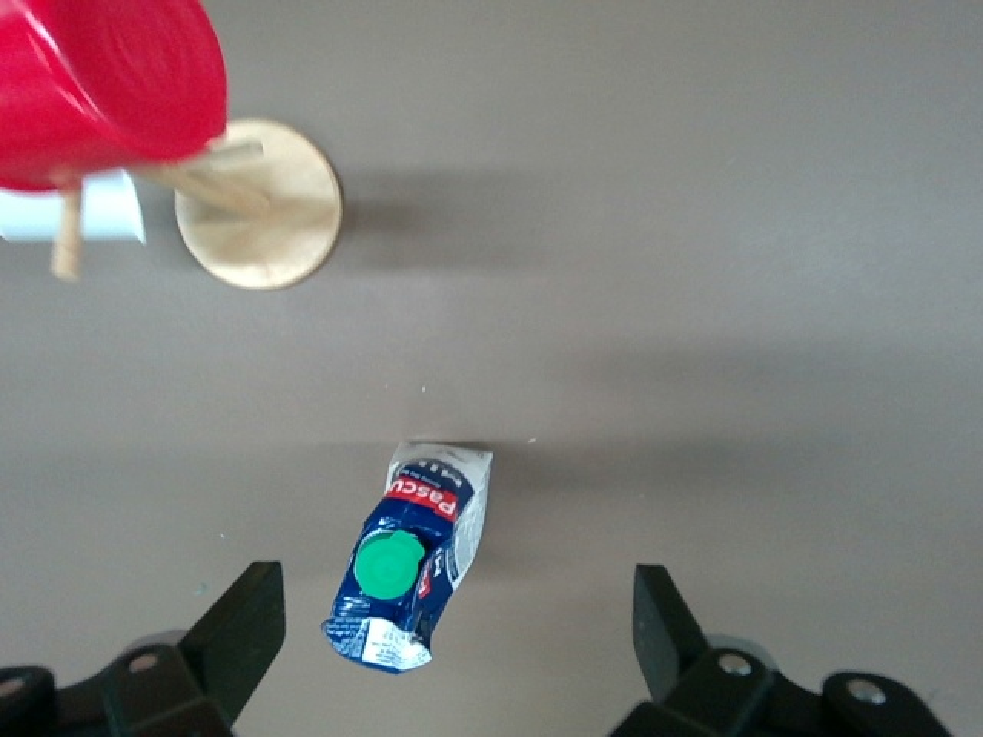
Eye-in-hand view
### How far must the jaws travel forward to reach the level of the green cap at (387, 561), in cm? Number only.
12.7

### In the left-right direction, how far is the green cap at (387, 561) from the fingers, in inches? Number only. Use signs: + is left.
1.7

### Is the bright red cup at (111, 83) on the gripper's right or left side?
left

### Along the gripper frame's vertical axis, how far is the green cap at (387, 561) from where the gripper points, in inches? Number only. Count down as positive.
1.6

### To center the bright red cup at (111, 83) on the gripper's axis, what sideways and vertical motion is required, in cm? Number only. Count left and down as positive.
(10.0, -14.5)

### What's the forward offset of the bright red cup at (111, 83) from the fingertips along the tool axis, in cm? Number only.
1.7

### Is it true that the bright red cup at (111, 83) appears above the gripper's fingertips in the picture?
yes

